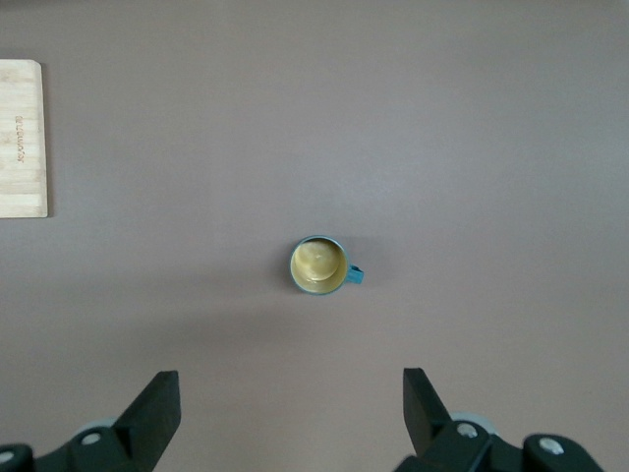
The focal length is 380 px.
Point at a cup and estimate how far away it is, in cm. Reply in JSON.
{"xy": [321, 267], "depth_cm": 61.5}
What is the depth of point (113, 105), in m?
0.60
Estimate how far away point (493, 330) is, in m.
0.63
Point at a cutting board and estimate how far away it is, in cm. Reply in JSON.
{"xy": [23, 147], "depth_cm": 58.4}
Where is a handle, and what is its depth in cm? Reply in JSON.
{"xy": [355, 274], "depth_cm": 59.4}
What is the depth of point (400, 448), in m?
0.64
